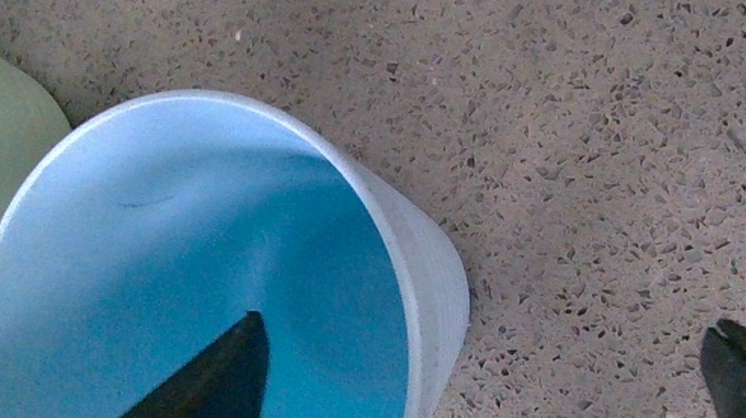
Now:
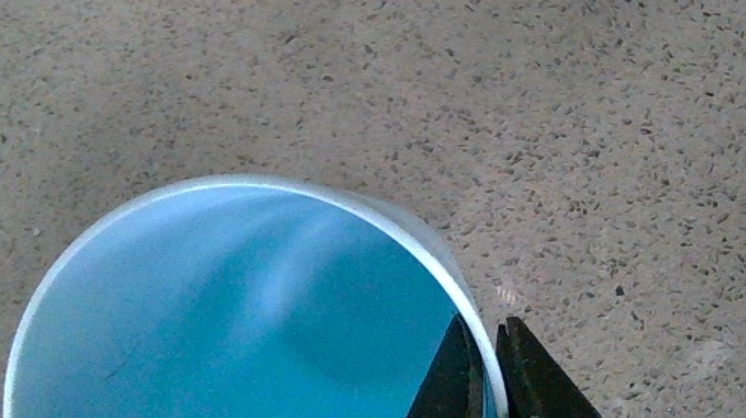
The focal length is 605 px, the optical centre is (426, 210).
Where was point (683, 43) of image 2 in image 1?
out of view
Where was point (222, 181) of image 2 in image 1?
moved
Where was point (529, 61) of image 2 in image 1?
out of view
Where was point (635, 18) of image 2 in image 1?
out of view
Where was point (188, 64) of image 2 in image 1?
out of view
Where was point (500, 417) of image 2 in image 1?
on the gripper
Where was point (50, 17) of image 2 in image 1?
out of view
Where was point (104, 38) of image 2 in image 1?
out of view
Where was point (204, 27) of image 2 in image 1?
out of view
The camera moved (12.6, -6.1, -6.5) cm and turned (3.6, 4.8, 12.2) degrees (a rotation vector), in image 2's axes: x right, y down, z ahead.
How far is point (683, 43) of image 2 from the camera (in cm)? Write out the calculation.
In image 1: out of view, so can't triangulate
Depth by eye ≈ 19.0 cm
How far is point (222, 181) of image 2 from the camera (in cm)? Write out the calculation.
In image 1: it moved, so can't triangulate
Depth by eye ≈ 9.1 cm
